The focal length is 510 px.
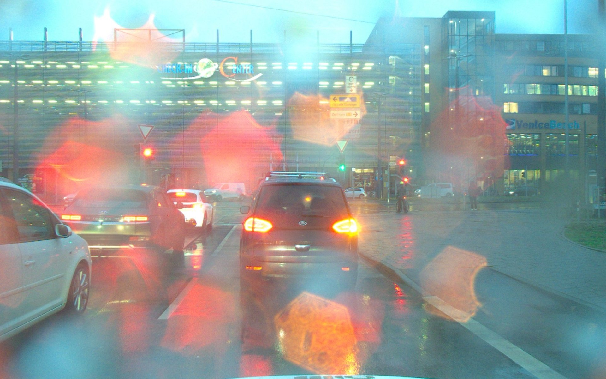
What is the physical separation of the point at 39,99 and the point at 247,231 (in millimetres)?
83880

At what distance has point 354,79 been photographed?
87.9 feet

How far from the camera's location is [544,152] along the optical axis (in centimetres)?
4751

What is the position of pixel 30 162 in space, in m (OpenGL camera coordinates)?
(-43.21, 3.60, -79.34)

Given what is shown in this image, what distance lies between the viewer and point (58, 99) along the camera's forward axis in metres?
79.3

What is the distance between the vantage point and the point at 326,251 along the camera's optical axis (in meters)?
7.20

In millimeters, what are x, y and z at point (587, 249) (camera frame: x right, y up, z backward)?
(6080, -1313, -11080)

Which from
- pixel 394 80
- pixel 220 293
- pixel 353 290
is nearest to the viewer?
pixel 220 293

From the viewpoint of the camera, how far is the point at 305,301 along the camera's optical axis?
7.07m

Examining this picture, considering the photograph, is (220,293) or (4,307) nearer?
(4,307)

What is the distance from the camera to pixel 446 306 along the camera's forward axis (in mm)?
6995

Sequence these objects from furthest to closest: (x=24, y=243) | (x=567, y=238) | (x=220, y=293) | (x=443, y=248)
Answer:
(x=567, y=238), (x=443, y=248), (x=220, y=293), (x=24, y=243)

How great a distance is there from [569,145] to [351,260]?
19.2 m

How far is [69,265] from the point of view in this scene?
5.73 metres

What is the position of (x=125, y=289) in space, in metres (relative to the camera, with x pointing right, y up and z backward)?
(-3.33, -1.79, -9.29)

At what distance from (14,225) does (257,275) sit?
3.28m

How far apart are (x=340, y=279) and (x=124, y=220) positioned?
4.42 meters

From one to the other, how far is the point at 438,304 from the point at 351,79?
821 inches

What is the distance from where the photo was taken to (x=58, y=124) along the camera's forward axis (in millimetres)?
79342

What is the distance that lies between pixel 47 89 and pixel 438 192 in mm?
61023

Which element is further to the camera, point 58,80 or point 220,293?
point 58,80

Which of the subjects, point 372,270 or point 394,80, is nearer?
point 372,270

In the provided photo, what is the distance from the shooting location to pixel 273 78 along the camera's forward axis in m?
26.6
